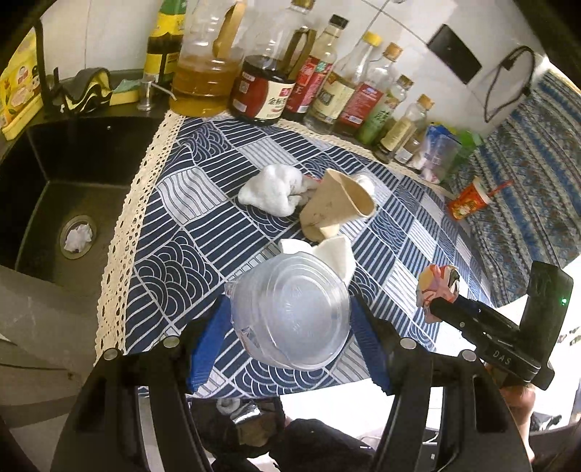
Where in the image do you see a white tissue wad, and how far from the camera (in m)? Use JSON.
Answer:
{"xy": [272, 189], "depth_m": 0.246}

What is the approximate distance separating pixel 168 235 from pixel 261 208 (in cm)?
11.0

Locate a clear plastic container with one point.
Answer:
(291, 309)

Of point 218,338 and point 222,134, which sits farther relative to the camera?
point 222,134

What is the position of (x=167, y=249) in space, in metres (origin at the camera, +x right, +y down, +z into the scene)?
(-0.130, 0.007, 0.209)

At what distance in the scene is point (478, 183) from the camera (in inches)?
17.69

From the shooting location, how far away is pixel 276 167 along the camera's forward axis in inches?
10.29

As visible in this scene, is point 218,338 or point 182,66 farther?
point 182,66

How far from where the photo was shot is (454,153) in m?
0.495

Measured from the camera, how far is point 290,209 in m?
0.265

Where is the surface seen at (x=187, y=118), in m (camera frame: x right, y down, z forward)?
(-0.179, -0.213, 0.312)

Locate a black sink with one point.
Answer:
[58,189]

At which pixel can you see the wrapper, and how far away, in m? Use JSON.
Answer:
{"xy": [438, 285], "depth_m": 0.184}

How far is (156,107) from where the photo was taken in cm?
29.8

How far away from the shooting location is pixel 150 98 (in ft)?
0.922

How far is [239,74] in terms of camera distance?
0.976ft

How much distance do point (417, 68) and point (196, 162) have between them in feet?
1.686

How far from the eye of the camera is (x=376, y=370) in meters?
0.071

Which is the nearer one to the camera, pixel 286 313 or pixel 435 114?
pixel 286 313

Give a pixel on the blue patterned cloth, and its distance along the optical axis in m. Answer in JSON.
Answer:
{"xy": [203, 240], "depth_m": 0.233}

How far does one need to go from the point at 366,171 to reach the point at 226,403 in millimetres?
672

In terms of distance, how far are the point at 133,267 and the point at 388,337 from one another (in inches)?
8.84

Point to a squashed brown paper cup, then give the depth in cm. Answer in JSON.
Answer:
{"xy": [336, 205], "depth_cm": 24.1}
